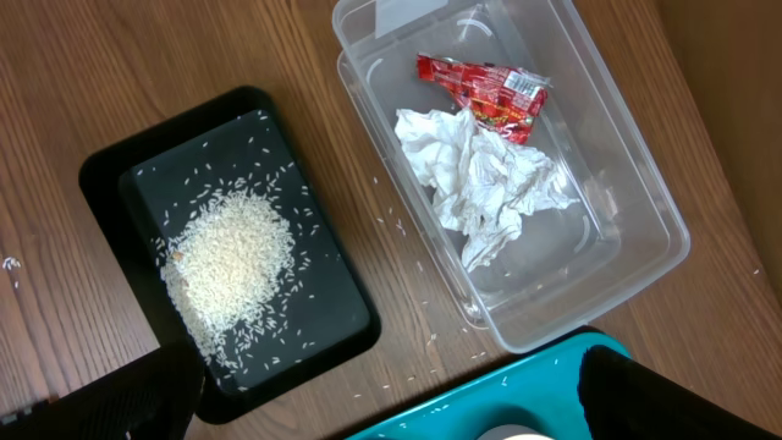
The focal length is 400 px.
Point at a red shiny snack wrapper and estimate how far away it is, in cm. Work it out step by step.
Location: (504, 93)
Edges: (418, 58), (538, 114)
Size in the image = sqrt((538 - 418)^2 + (114 - 58)^2) = 132 px
Physical size: about 13.0 cm
Depth = focal length * physical size / size in the image = 400 * 13.0 / 132 = 39.4 cm
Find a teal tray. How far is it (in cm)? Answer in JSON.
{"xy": [526, 395], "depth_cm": 41.7}
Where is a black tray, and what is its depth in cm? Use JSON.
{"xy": [330, 312], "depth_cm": 40.3}
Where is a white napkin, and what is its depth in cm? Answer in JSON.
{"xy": [490, 175], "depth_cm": 38.1}
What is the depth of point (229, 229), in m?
0.394
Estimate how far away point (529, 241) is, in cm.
42.3
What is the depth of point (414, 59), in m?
0.415
